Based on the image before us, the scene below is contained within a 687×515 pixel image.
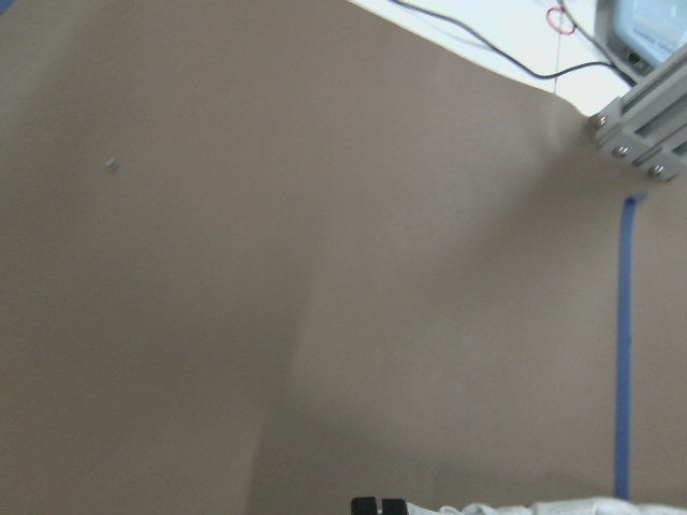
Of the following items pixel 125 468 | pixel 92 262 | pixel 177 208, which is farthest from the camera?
pixel 177 208

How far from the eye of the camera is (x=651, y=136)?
35.9 cm

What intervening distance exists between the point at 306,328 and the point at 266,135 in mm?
120

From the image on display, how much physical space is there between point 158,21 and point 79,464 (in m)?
0.250

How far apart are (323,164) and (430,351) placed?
0.126 m

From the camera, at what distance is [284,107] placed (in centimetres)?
30.9

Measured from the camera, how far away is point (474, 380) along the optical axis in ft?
0.893

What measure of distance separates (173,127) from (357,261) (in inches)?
4.98

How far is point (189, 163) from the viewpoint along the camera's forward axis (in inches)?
10.64

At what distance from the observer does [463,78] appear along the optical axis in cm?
38.2

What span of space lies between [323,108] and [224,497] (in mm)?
228

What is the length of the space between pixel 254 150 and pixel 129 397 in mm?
149

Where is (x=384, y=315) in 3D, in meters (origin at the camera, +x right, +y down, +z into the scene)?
(0.022, 0.030, 0.271)

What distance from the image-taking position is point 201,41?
1.014 feet

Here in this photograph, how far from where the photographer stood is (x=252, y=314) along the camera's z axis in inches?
9.70

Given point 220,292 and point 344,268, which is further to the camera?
point 344,268

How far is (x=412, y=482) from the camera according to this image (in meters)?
0.236

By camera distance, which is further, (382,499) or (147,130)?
(147,130)

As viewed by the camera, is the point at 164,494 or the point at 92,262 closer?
the point at 164,494

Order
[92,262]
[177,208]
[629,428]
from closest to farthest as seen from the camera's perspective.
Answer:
[92,262] < [177,208] < [629,428]

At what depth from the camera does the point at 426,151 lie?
1.095ft

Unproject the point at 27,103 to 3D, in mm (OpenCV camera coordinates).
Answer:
(-161, -80, 253)

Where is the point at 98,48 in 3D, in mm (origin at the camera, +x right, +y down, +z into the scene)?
(-139, -120, 281)
